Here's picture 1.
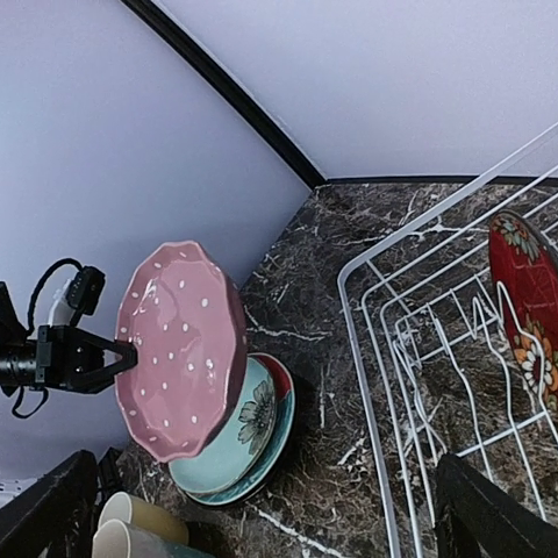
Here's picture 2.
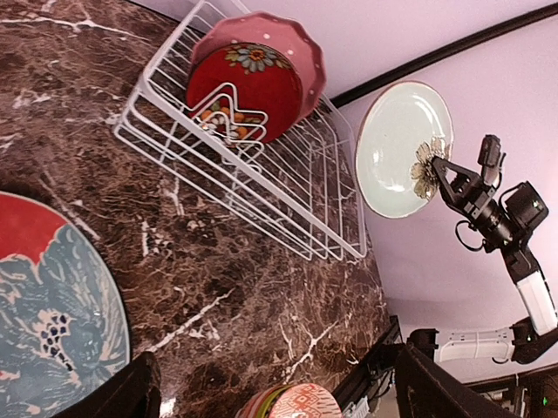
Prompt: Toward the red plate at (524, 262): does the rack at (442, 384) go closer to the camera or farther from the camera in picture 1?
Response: Closer

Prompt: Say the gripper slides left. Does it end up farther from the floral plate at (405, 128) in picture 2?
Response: Yep

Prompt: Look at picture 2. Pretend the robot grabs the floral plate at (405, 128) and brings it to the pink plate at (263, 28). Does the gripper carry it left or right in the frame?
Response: Left

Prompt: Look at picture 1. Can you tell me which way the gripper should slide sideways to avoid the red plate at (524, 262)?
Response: Left

